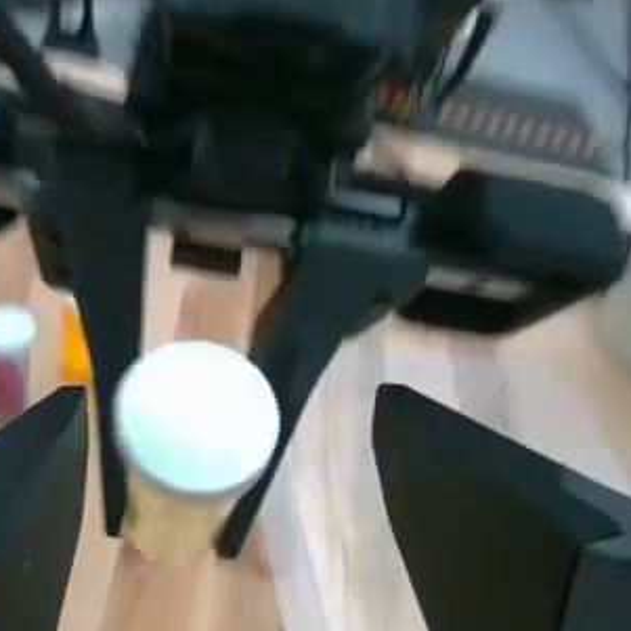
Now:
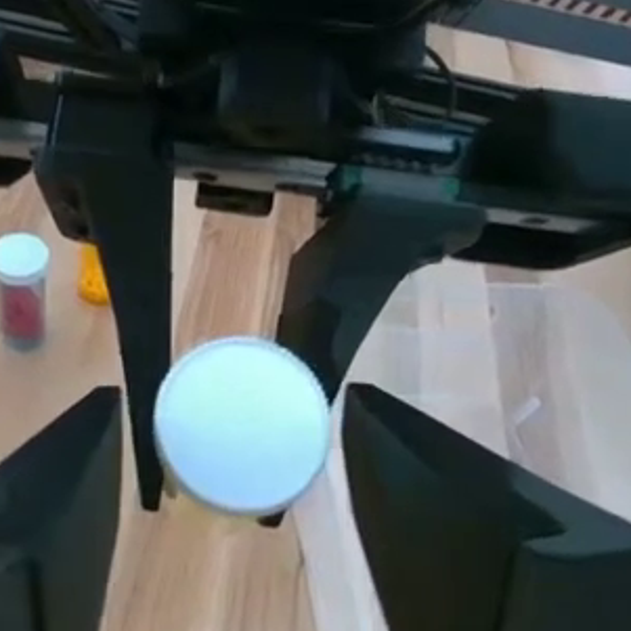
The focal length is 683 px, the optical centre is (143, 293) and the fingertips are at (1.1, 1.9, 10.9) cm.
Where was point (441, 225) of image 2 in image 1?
[388, 274]
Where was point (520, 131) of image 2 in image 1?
[458, 199]
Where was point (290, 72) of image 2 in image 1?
[256, 131]
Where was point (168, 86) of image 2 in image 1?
[148, 146]
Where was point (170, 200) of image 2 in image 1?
[144, 244]
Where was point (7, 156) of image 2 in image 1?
out of view
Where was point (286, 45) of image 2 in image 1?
[255, 113]
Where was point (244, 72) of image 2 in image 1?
[216, 129]
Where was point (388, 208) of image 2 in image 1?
[342, 256]
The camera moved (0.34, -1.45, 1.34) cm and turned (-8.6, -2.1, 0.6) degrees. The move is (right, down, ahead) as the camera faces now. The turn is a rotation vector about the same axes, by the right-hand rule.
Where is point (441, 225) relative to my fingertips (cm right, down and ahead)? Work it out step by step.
Same point in image 1: (388, 274)
Lens distortion: small
Without the rotation = (388, 274) rotated by (8.6, 2.1, -0.6) degrees = (420, 166)
Shift in y = 166 - 225 = -59 px
Pixels from centre = 166 - 293 = -127 px
Depth = (focal length * move down - pixels from centre * move ahead) / shift = (683 * (-1.45) - (-127) * 1.34) / (-59) = (-990.35 - (-170.18)) / (-59) = -820.17 / (-59) = 13.9 cm
Right of the camera = (x - centre x) * depth / focal length = (441 - 143) * 13.9 / 683 = 6.1 cm
Down from the camera = (y - centre y) * depth / focal length = (225 - 293) * 13.9 / 683 = -1.4 cm
Offset = (right, down, depth) - fingertips = (6.1, -1.4, 13.9) - (1.1, 1.9, 10.9) = (5.0, -3.3, 3.0) cm
Between the fingers? no
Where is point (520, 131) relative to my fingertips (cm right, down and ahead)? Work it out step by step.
Same point in image 1: (458, 199)
Lens distortion: small
Without the rotation = (458, 199) rotated by (8.6, 2.1, -0.6) degrees = (499, 85)
Shift in y = 85 - 131 = -46 px
Pixels from centre = 85 - 293 = -208 px
Depth = (focal length * move down - pixels from centre * move ahead) / shift = (683 * (-1.45) - (-208) * 1.34) / (-46) = (-990.35 - (-278.72)) / (-46) = -711.63 / (-46) = 15.5 cm
Right of the camera = (x - centre x) * depth / focal length = (520 - 143) * 15.5 / 683 = 8.6 cm
Down from the camera = (y - centre y) * depth / focal length = (131 - 293) * 15.5 / 683 = -3.7 cm
Offset = (right, down, depth) - fingertips = (8.6, -3.7, 15.5) - (1.1, 1.9, 10.9) = (7.5, -5.6, 4.6) cm
Between the fingers? no
